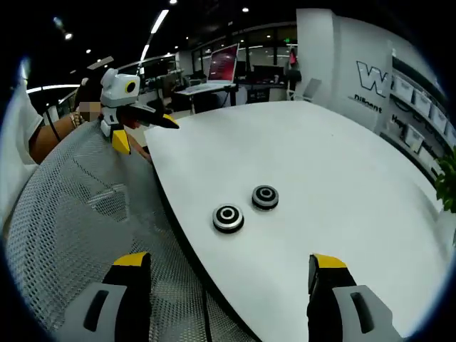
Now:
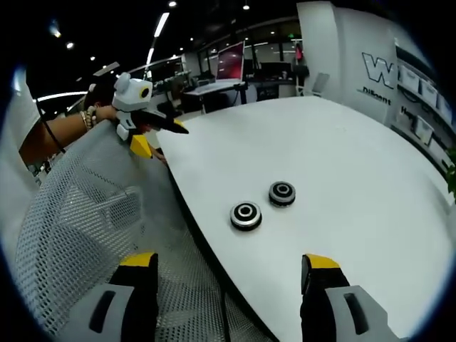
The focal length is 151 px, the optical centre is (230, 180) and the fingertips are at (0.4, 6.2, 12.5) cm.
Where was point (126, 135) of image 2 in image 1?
[108, 130]
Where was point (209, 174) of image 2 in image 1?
[194, 175]
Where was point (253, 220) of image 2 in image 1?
[235, 223]
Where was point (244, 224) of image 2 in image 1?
[226, 227]
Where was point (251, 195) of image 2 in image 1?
[234, 198]
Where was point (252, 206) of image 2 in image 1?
[234, 209]
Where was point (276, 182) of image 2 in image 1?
[259, 186]
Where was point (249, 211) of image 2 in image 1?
[231, 214]
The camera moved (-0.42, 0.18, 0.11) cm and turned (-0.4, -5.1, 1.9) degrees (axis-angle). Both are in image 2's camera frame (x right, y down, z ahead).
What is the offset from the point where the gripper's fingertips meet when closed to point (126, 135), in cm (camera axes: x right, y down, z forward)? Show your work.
Same point in image 1: (108, 130)
Lens distortion: too large to triangulate
Depth ~ 20.4 cm
Right of the camera ~ -17.6 cm
Down from the camera ~ -7.7 cm
Offset = (right, down, depth) - fingertips = (-17.6, -7.7, 20.4) - (0.4, 6.2, 12.5) = (-18.0, -13.9, 7.9) cm
If I closed now, would that point be between the fingertips? no
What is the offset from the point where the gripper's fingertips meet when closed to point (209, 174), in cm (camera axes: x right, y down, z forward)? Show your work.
Same point in image 1: (194, 175)
Lens distortion: small
Corrected for the turn = (194, 175) rotated by (0.4, 5.1, -1.9) degrees = (208, 175)
Disparity in x = 208 - 209 = -1 px, too small to triangulate
Depth ~ 29.9 cm
Right of the camera = (x - centre x) * depth / focal length = (209 - 230) * 29.9 / 151 = -4.2 cm
Down from the camera = (y - centre y) * depth / focal length = (174 - 180) * 29.9 / 151 = -1.2 cm
Offset = (right, down, depth) - fingertips = (-4.2, -1.2, 29.9) - (0.4, 6.2, 12.5) = (-4.6, -7.4, 17.4) cm
If I closed now, would that point be between the fingertips? no
